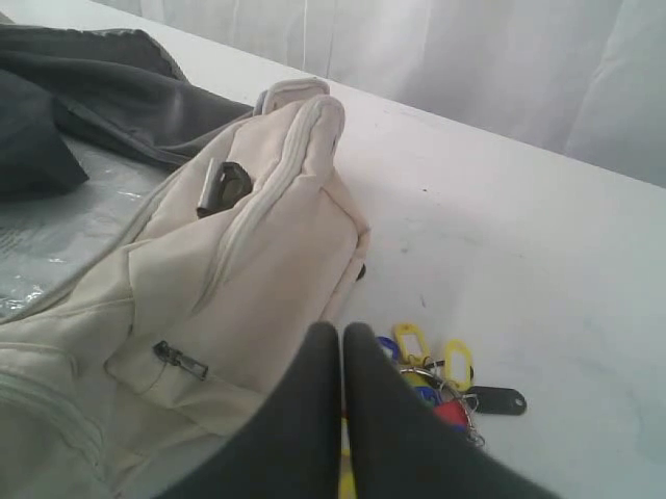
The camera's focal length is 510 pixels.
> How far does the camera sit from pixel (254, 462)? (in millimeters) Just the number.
67
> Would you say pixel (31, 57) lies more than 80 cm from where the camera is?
No.
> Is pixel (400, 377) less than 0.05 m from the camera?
No.
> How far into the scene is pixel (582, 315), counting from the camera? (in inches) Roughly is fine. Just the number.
20
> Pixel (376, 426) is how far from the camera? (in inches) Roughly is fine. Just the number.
3
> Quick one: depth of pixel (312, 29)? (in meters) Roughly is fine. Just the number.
0.90
